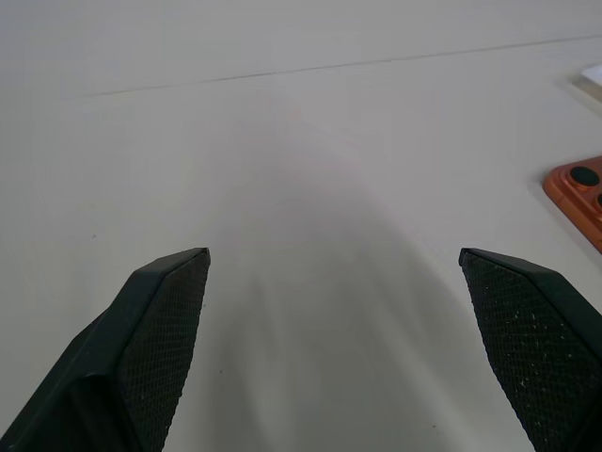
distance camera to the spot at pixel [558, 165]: 21.1 centimeters
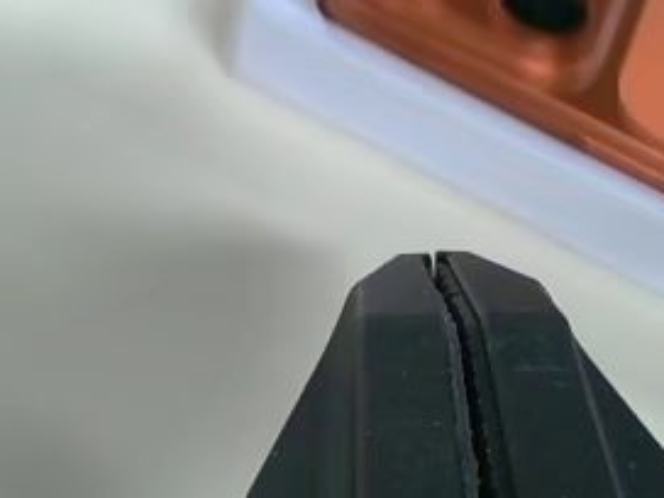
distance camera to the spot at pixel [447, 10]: 14.5 centimeters
